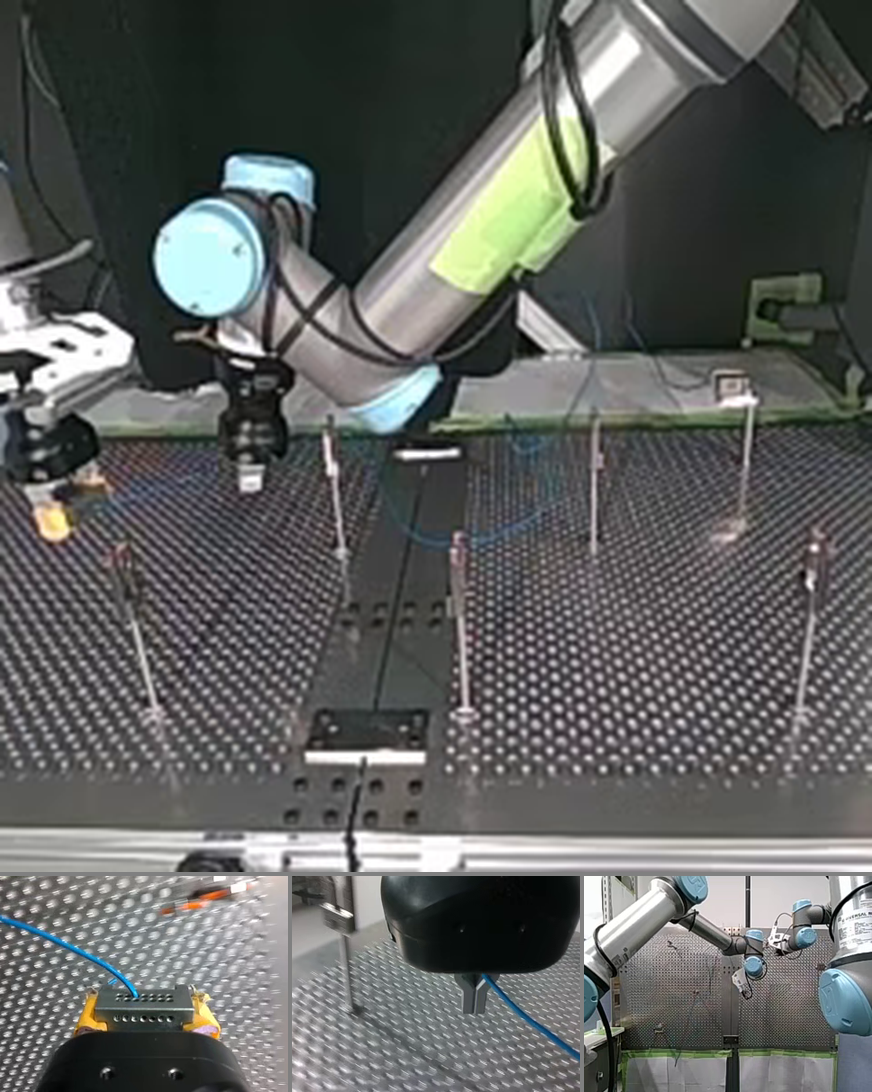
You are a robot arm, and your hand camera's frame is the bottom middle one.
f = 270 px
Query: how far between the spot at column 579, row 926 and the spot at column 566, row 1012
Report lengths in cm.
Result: 78.3 centimeters
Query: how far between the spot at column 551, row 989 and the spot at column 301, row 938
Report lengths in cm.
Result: 165.3 centimeters
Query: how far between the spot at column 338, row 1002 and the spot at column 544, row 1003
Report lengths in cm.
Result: 28.6 centimeters
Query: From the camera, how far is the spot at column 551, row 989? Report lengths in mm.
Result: 430 millimeters
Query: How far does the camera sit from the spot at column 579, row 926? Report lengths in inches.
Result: 40.6 inches
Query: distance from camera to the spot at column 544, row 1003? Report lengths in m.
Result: 0.398 meters
